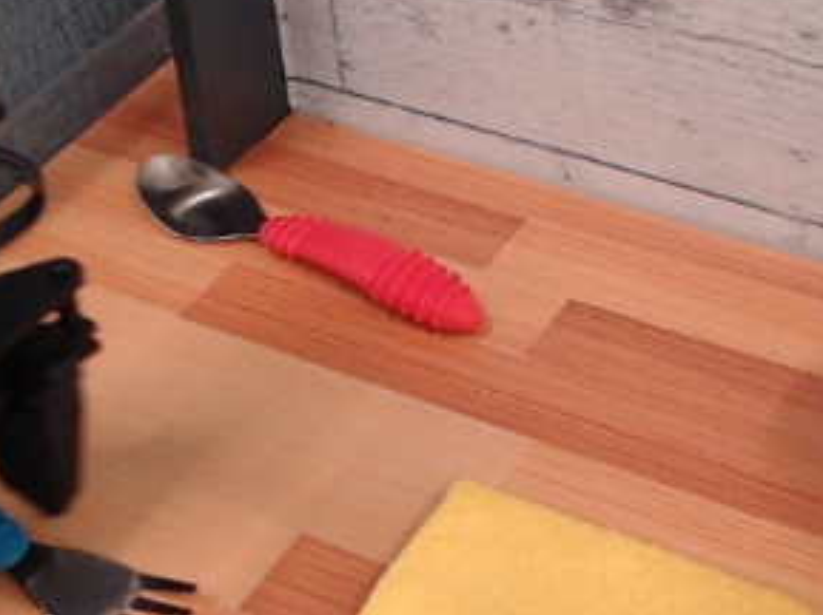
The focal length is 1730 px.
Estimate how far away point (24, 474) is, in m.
0.48
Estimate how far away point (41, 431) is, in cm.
46.4
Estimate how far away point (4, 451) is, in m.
0.48
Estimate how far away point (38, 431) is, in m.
0.47
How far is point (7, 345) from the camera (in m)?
0.46
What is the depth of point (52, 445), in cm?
46.9
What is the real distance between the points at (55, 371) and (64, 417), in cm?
1.6
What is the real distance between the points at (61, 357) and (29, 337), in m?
0.01
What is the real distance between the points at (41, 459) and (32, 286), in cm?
4.9
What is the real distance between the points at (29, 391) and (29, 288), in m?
0.03
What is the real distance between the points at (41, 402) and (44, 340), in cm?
1.7
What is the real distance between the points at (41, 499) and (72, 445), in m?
0.02
